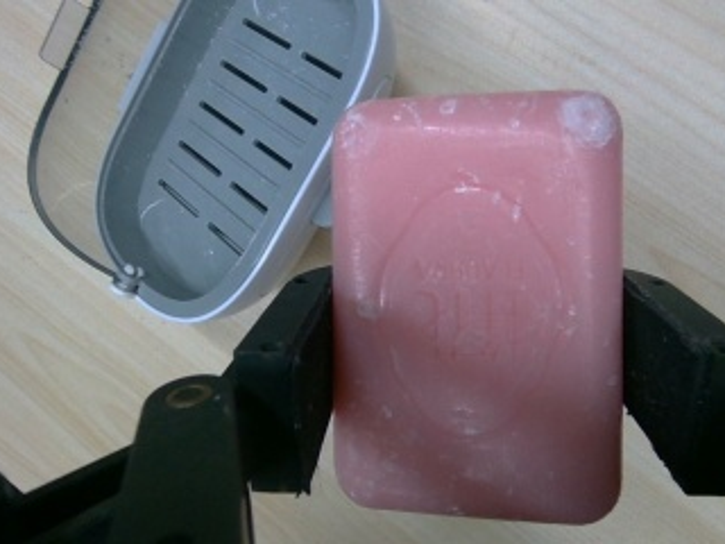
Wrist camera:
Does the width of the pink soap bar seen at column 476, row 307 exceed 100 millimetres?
No

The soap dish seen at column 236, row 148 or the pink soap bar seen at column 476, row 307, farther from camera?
The soap dish

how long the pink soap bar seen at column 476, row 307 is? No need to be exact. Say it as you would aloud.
Seventy-one millimetres

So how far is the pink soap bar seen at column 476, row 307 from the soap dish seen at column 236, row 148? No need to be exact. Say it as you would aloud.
One hundred twenty-four millimetres

